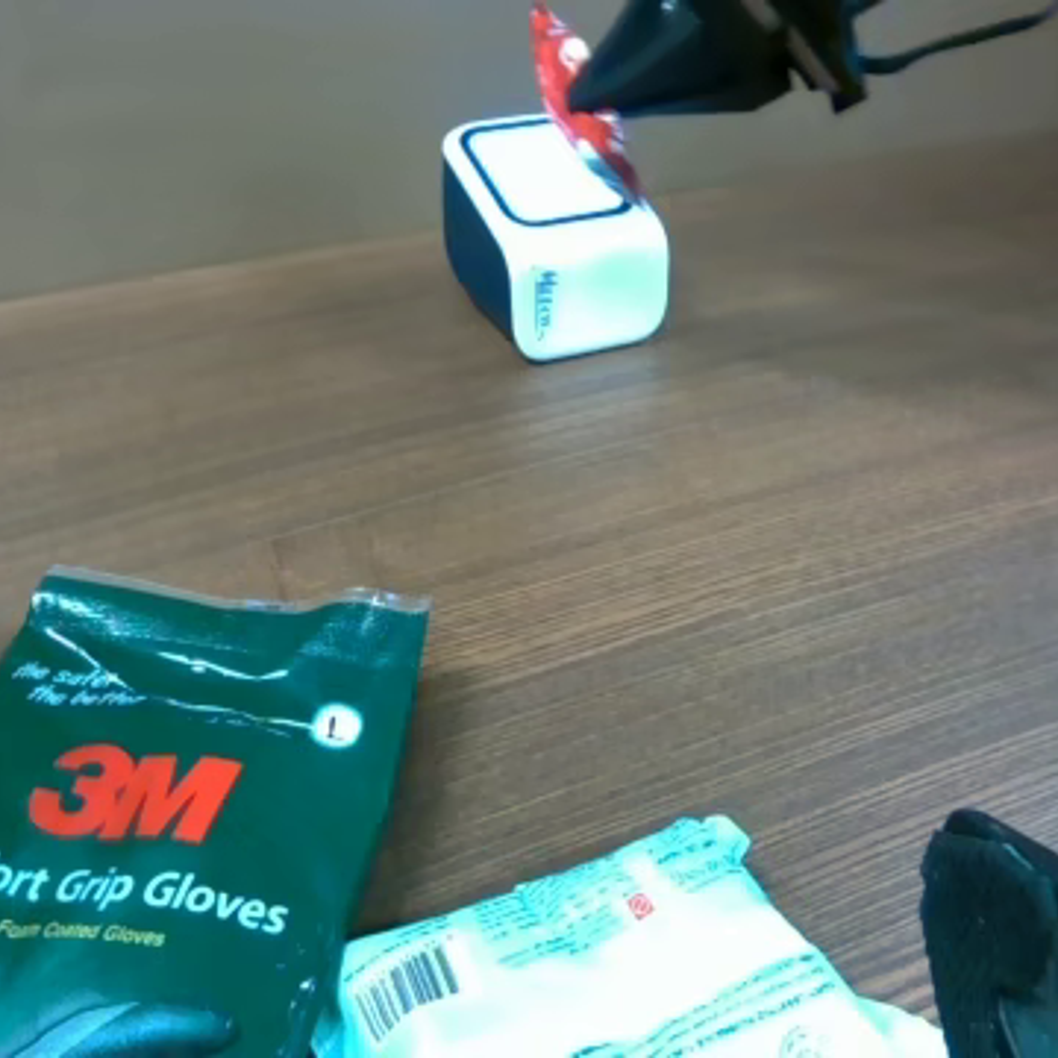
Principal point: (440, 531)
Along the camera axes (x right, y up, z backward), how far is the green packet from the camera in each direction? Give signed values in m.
(-0.079, -0.072, -0.261)

